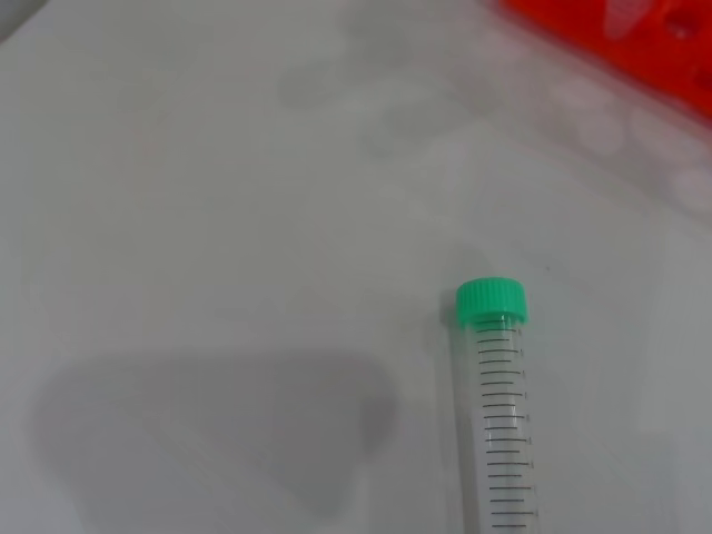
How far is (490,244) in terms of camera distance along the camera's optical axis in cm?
23.2

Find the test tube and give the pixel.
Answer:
(496, 423)

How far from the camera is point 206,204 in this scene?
9.43 inches

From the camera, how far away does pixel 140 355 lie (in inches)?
8.60

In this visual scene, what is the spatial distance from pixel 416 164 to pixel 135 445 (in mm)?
133

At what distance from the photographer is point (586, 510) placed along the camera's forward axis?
0.651ft

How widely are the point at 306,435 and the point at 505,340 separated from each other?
2.65 inches

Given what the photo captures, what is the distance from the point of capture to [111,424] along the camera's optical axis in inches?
8.27

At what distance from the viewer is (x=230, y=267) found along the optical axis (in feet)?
0.75

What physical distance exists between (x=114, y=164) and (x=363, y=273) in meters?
0.10

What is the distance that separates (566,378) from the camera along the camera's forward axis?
21.4cm

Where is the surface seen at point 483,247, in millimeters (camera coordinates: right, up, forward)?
(46, 8, 232)

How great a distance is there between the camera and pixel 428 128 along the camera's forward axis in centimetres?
25.0

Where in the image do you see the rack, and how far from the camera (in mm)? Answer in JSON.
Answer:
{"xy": [668, 45], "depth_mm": 244}

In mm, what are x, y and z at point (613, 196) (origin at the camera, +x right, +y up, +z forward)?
(92, 26, 238)

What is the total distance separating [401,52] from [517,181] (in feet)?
0.23
